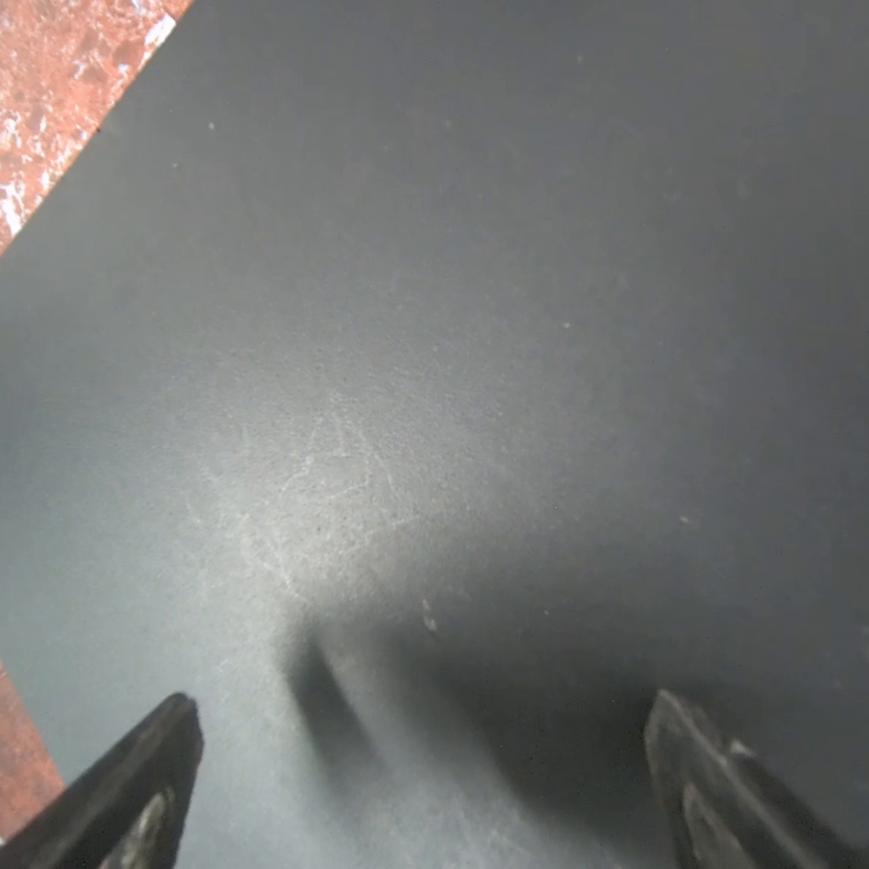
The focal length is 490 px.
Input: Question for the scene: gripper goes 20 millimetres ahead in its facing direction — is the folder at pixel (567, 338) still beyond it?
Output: yes
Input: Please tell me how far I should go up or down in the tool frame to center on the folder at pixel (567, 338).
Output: up: 59 millimetres
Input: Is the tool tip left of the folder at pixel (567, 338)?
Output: yes
